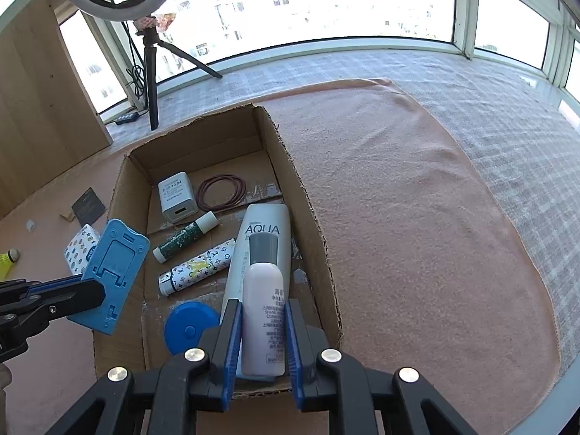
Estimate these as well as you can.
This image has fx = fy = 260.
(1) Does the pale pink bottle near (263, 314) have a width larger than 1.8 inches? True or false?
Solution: False.
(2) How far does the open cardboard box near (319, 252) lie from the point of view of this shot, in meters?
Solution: 0.160 meters.
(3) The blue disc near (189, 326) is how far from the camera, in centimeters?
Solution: 18.4 centimeters.
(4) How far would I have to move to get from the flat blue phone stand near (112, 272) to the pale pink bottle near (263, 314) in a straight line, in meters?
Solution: 0.110 meters.
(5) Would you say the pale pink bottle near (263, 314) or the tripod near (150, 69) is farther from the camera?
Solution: The tripod.
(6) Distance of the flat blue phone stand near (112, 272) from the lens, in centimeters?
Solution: 15.1 centimeters.
